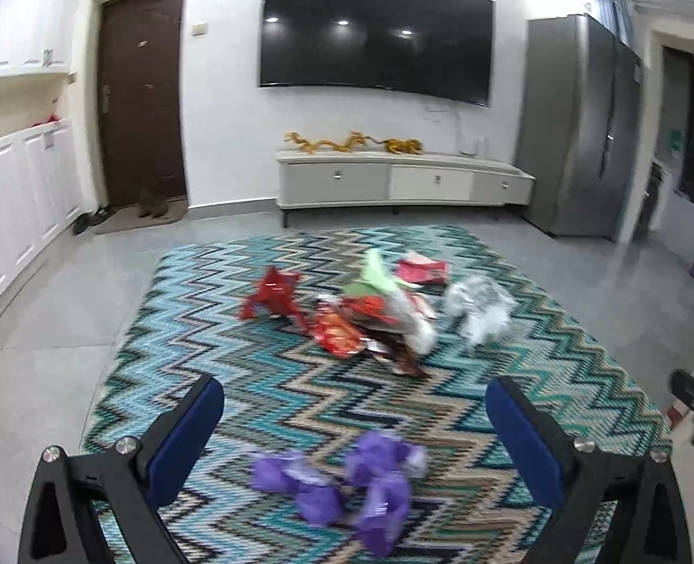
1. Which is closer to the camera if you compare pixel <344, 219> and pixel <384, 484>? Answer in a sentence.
The nearer one is pixel <384, 484>.
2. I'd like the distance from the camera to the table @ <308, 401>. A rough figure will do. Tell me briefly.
Somewhere near 27 centimeters.
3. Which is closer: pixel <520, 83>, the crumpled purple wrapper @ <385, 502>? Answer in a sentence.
That's the crumpled purple wrapper @ <385, 502>.
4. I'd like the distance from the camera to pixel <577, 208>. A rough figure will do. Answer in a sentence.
I'd say 181 centimeters.
